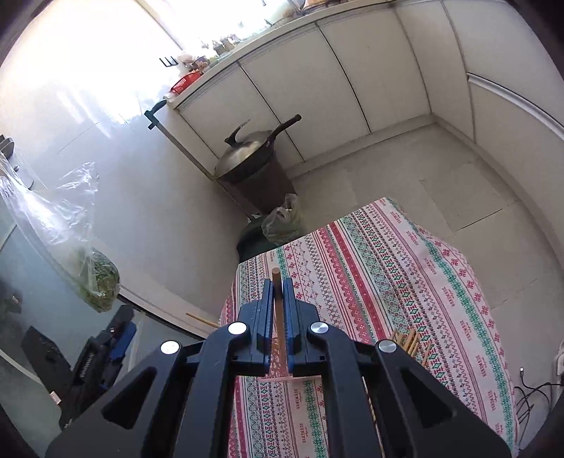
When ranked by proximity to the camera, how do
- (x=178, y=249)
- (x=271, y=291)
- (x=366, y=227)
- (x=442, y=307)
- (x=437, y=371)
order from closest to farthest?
(x=271, y=291) → (x=437, y=371) → (x=442, y=307) → (x=366, y=227) → (x=178, y=249)

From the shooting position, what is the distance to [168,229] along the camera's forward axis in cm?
68.6

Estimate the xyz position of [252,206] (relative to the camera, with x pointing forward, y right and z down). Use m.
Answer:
(1.096, -0.131, -0.133)

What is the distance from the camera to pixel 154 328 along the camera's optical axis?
41.6 centimetres

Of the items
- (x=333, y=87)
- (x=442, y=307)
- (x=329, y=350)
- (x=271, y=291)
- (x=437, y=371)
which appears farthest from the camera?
(x=333, y=87)

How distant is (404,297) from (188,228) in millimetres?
738

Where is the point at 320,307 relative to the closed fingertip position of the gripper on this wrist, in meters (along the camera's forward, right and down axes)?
(0.269, 0.080, 0.108)

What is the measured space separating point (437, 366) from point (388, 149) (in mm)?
1052

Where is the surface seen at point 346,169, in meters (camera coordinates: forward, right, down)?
(1.065, 0.356, -0.332)

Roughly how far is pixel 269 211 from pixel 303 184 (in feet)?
0.877

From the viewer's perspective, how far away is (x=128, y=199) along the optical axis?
0.555 meters

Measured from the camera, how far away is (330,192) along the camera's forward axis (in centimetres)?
102.4

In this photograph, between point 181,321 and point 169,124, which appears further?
point 169,124

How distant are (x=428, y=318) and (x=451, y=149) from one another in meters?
0.920

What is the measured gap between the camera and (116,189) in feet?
1.709

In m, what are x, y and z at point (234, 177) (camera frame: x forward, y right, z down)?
(0.870, -0.180, -0.231)

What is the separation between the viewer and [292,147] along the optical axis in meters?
1.079

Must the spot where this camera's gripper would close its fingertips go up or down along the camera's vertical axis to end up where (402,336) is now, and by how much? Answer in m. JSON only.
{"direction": "down", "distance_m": 0.131}

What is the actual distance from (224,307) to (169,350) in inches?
21.24

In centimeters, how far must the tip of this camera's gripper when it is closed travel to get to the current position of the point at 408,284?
30.7

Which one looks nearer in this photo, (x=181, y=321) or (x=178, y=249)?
(x=181, y=321)

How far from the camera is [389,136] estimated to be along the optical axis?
0.995 meters

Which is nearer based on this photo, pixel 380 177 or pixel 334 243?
pixel 334 243

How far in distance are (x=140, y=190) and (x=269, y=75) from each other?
2.407ft

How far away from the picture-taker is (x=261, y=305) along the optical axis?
9.8 cm

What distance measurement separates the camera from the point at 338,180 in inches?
41.20

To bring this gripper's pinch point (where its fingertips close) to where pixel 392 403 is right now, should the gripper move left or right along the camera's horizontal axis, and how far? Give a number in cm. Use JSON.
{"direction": "right", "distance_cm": 3.2}
